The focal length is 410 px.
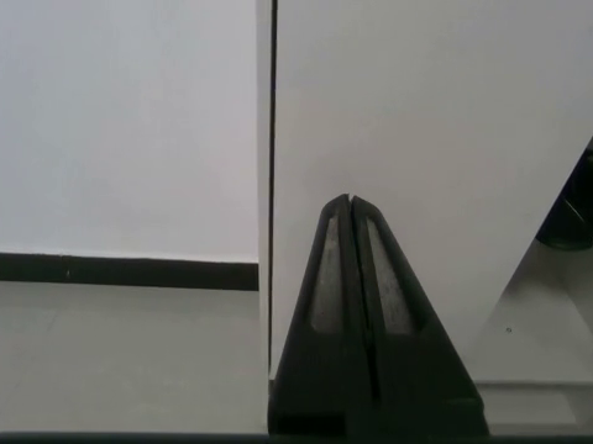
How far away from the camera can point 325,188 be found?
0.168 metres

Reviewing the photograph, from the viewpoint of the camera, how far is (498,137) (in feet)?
0.513

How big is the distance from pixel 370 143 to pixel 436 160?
30 millimetres

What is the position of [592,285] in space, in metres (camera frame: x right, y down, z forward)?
(0.271, 0.058, 0.353)

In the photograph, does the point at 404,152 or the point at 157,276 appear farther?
the point at 157,276

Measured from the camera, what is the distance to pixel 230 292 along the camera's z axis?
18.69 inches

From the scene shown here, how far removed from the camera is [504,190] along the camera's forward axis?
0.573 ft

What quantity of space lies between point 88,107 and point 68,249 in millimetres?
178

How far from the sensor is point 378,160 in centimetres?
16.1

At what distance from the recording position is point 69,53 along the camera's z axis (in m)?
0.323

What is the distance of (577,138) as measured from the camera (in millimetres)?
159

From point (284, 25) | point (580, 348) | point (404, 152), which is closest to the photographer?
point (284, 25)

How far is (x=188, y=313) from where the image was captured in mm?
453

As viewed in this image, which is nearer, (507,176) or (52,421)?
(507,176)

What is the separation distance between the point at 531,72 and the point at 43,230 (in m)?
0.461

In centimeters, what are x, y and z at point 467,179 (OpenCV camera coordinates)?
(7.3, -1.8, 16.9)

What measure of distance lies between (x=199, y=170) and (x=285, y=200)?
235 millimetres

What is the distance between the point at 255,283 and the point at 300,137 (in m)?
0.337

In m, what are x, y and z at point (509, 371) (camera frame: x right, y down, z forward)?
(0.178, 0.125, 0.325)

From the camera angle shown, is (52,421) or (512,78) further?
(52,421)

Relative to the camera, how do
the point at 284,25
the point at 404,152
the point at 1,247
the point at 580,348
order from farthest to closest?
the point at 1,247 > the point at 580,348 > the point at 404,152 > the point at 284,25

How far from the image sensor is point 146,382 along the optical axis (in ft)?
1.295
